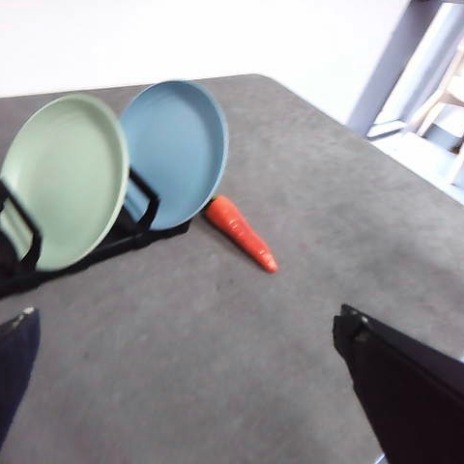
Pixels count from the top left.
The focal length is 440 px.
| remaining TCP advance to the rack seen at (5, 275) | 333 mm |
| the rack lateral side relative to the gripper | left |
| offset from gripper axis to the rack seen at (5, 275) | left: 204 mm, down: 143 mm |
